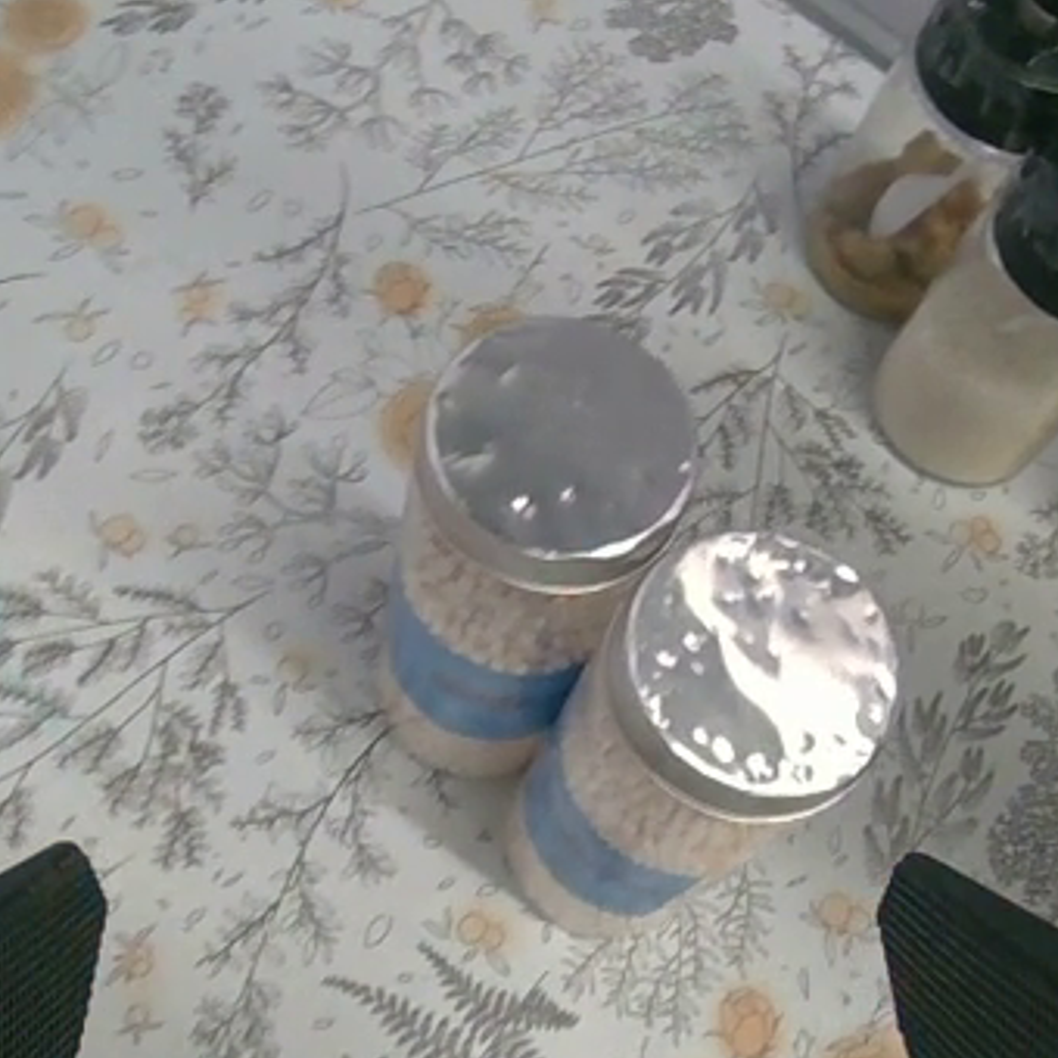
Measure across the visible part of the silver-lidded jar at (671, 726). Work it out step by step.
True span ≈ 5.1 cm
Endpoints: (586, 677), (815, 810)
Span in the image = √((815 - 586)² + (810 - 677)²) = 265 px
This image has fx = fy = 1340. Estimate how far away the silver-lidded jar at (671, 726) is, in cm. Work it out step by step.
Depth = focal length × true span / span in the image = 1340 × 5.1 / 265 = 25.8 cm
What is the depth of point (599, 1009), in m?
0.380
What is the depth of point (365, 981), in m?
0.373
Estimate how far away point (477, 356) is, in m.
0.272
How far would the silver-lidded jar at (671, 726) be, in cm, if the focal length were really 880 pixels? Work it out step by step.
Depth = focal length × true span / span in the image = 880 × 5.1 / 265 = 16.9 cm
